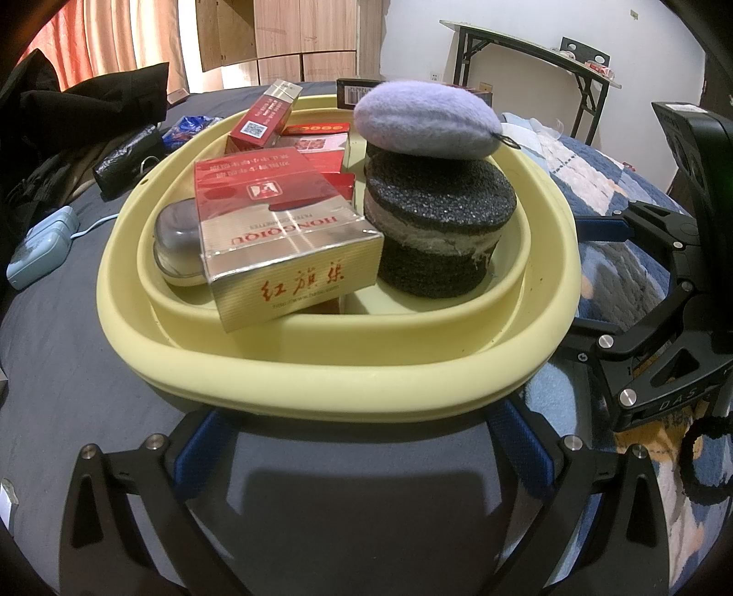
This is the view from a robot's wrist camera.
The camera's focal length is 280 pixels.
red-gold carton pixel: (284, 239)
